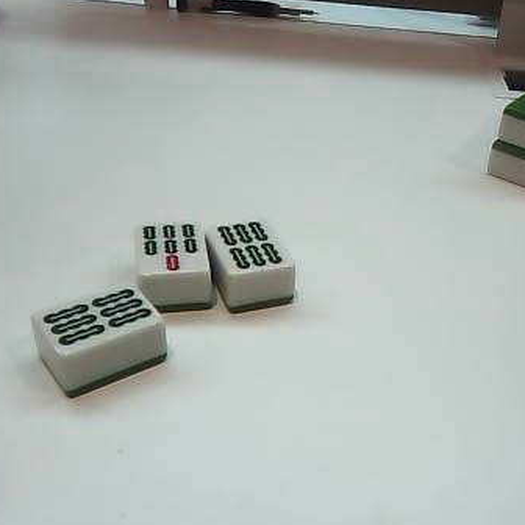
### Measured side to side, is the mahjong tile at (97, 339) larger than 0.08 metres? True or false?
False

